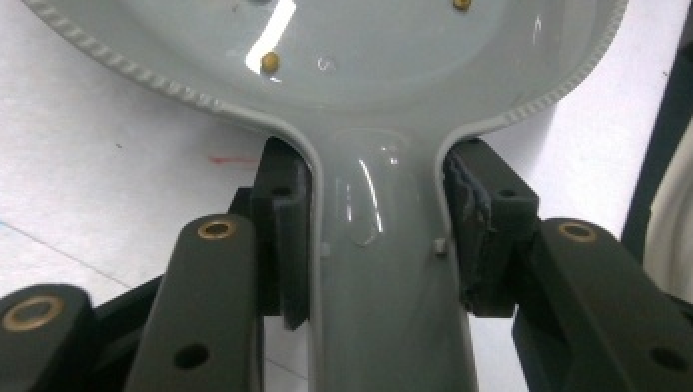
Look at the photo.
### The spot at pixel (668,69) or the spot at pixel (138,137), which one's closer? Reply in plain English.
The nearer one is the spot at pixel (138,137).

### what depth is the spot at pixel (98,209) at
Reply in plain English.
4.2 in from the camera.

### does the camera sit more than 6 in from the spot at pixel (220,141)
Answer yes or no.
no

